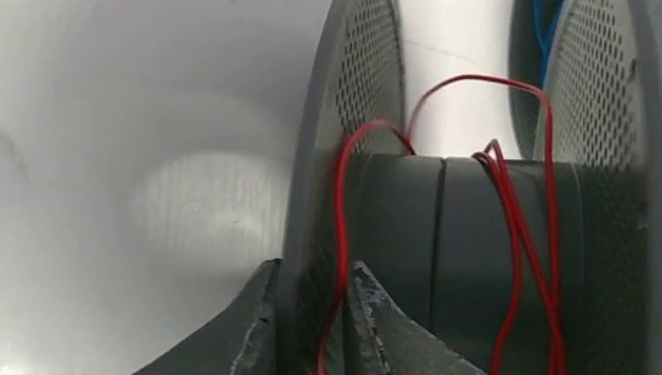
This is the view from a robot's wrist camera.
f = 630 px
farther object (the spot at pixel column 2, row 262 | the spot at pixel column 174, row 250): spot at pixel column 174, row 250
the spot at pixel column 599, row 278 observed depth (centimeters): 15.0
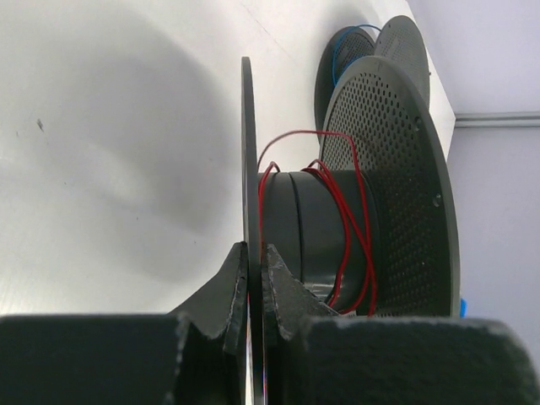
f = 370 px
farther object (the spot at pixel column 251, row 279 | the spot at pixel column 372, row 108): spot at pixel column 372, row 108
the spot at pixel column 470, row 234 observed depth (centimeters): 85.2
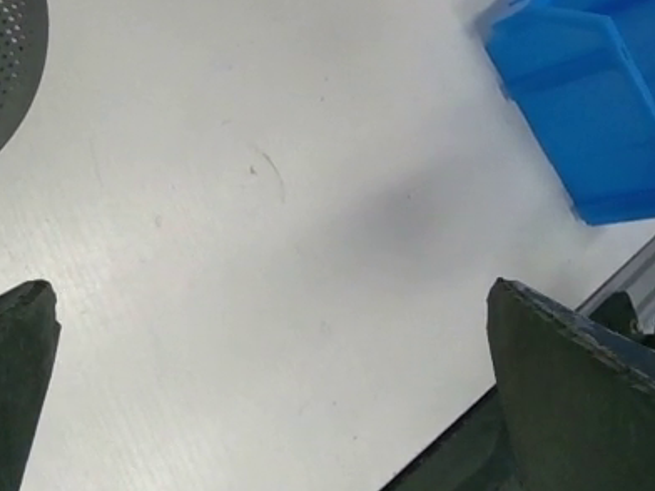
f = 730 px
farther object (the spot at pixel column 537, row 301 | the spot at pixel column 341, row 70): spot at pixel column 341, row 70
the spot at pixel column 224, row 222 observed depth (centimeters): 45.2
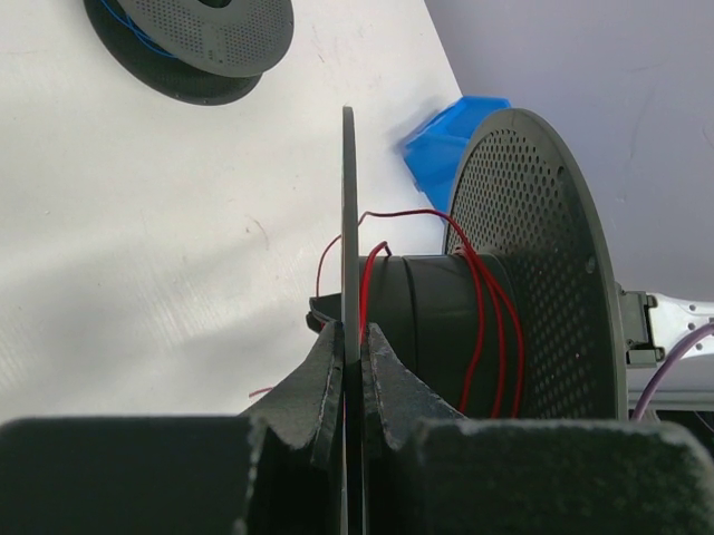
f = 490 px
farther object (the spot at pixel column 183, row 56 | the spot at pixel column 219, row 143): spot at pixel column 219, row 143
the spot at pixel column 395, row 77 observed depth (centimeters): 73.2
